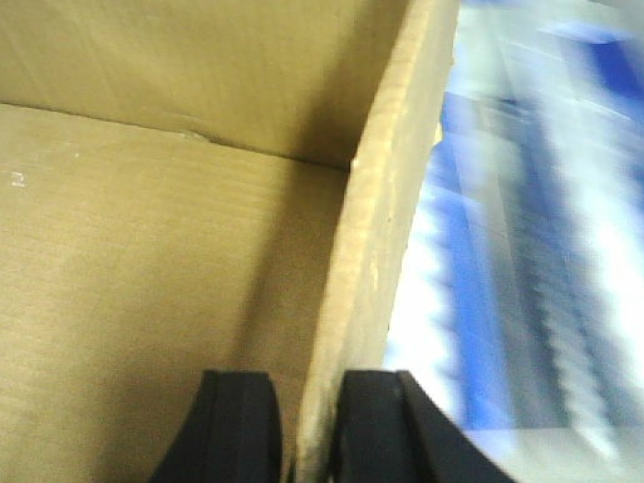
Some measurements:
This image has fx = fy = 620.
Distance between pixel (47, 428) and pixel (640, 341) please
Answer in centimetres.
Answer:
32
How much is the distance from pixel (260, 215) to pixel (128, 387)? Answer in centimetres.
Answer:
11
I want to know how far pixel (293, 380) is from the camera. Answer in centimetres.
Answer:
34
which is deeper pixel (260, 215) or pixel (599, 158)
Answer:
pixel (599, 158)
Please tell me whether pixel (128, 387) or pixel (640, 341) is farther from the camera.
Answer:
pixel (640, 341)
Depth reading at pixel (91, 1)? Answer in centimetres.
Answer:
32
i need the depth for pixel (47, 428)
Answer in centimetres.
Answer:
28
